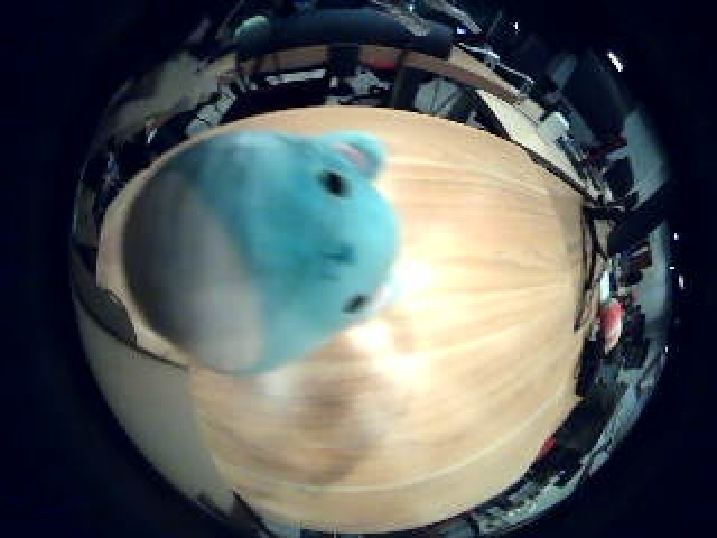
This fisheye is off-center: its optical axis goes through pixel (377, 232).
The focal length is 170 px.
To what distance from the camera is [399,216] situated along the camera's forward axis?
136mm

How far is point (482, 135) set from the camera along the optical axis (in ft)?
0.632

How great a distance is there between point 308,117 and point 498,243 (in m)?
0.249

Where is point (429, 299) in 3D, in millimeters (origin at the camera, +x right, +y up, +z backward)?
(41, -39, -122)

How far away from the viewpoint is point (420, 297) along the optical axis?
122 millimetres

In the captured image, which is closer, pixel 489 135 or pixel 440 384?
pixel 440 384

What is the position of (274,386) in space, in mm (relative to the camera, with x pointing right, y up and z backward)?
(-74, -102, -89)

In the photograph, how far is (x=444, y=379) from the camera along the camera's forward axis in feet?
0.350

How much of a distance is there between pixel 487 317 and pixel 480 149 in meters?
0.206

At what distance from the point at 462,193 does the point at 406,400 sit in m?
0.190

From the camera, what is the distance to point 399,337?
0.369 ft

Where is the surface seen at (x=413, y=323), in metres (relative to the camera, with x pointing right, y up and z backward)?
(0.028, -0.055, -0.116)

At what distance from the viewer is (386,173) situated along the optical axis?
0.146 m

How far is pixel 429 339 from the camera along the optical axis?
0.114 meters

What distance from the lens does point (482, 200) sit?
156mm

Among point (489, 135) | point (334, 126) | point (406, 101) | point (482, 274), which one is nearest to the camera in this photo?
point (482, 274)

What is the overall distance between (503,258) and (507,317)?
5.7cm

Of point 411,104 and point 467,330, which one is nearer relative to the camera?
point 467,330

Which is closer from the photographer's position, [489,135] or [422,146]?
[422,146]

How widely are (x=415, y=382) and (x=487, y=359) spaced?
71 millimetres

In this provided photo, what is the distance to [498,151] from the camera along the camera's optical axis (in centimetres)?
18.9

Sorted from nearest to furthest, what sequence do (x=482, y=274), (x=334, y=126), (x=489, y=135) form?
(x=482, y=274)
(x=334, y=126)
(x=489, y=135)

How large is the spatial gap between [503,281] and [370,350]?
0.443 ft
